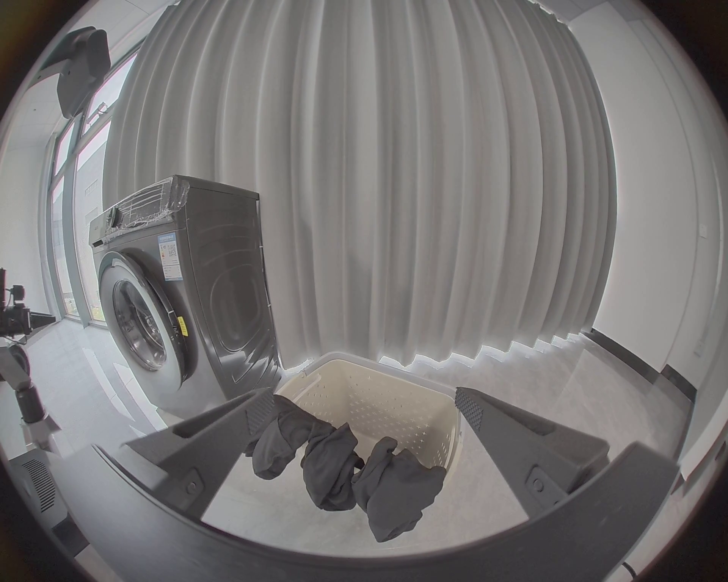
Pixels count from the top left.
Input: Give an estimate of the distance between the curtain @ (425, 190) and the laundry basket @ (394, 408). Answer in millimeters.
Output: 768
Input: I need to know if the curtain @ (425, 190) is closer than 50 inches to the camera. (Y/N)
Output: Y
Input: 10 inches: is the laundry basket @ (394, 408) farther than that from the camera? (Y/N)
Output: Y
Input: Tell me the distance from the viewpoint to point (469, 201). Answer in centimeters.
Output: 72.3
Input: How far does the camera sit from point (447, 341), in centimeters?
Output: 94.4
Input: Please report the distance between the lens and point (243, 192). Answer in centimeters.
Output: 56.2
